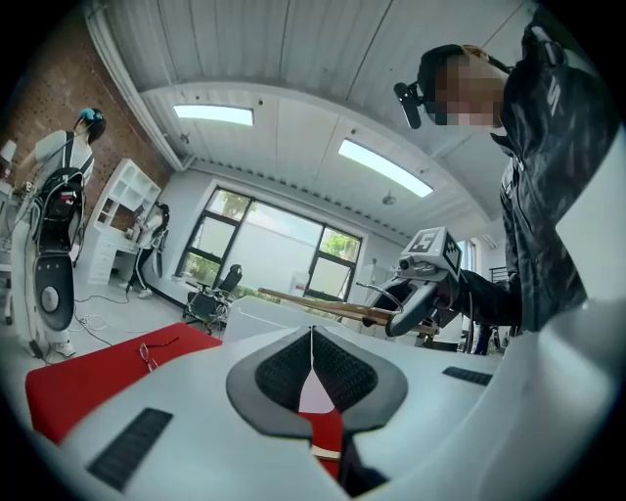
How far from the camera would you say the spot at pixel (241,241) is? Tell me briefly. About 10.1ft.
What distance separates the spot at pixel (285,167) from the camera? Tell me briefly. 8.3ft, roughly.
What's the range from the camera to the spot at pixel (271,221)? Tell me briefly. Close to 10.8ft.
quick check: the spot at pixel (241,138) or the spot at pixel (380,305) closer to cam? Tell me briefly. The spot at pixel (380,305).
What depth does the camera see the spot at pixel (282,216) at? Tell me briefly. Close to 11.0ft.
